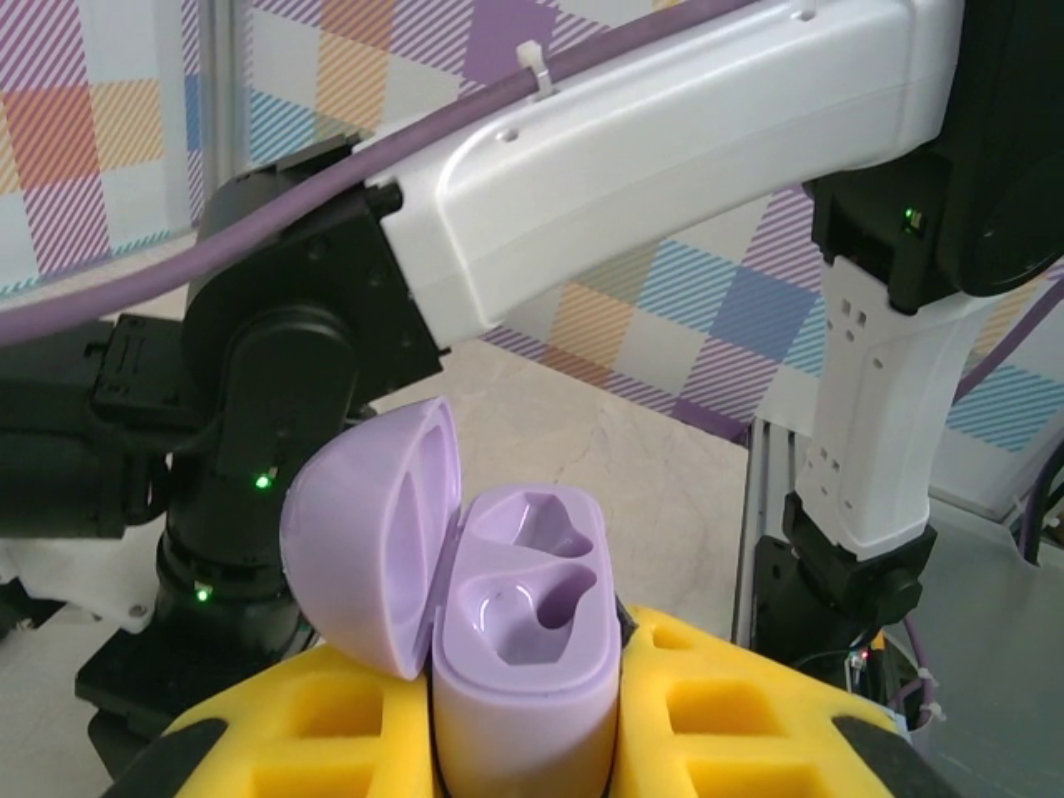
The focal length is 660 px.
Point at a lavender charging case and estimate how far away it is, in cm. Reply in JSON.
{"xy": [524, 682], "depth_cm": 6.2}
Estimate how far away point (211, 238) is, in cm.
16.5
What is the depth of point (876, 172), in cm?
24.9
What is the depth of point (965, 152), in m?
0.208
